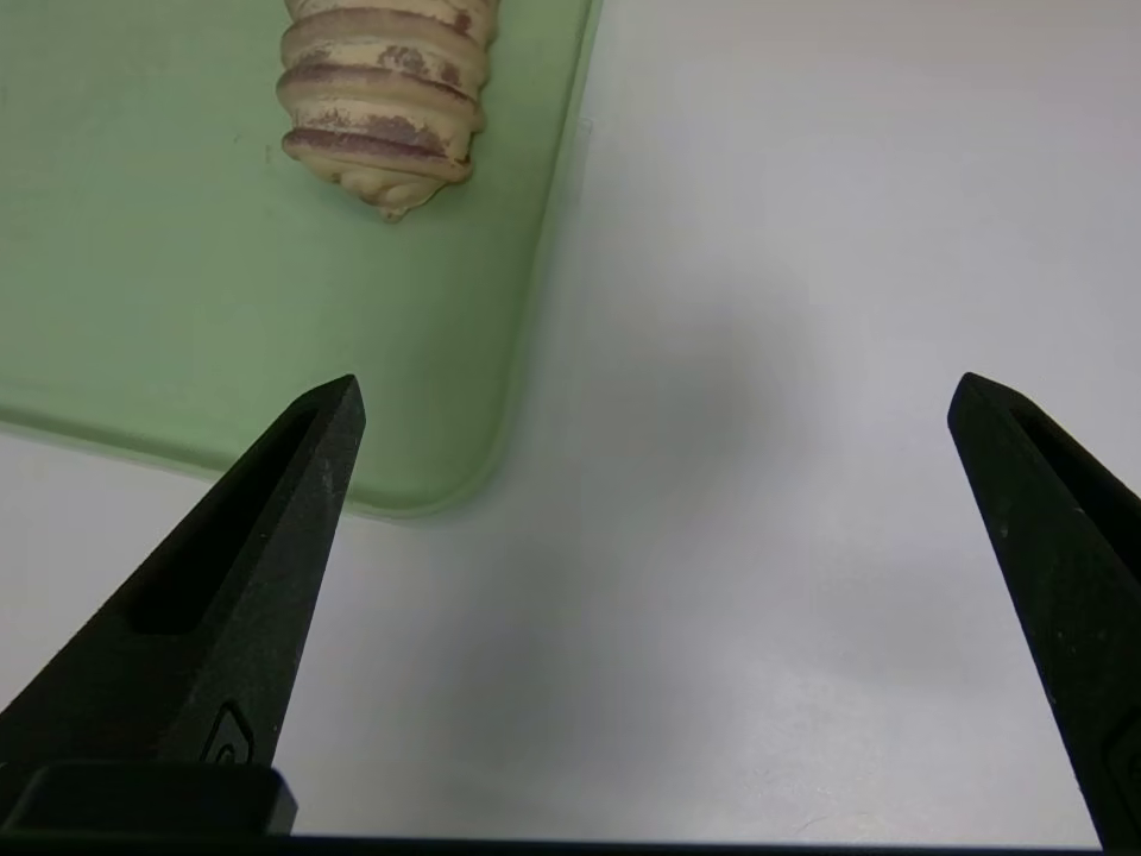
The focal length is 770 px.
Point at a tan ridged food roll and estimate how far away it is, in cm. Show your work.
Position in the image: (383, 57)
Edges: (277, 94), (483, 115)
Span in the image = sqrt((483 - 277)**2 + (115 - 94)**2) = 207 px
Real span ~ 6.2 cm
Distance = focal length * real span / span in the image = 770 * 6.2 / 207 = 23.1 cm
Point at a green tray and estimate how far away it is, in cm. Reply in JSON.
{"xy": [102, 277], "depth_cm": 27.3}
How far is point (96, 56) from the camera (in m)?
0.28
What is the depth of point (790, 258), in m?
0.25
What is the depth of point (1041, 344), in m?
0.23
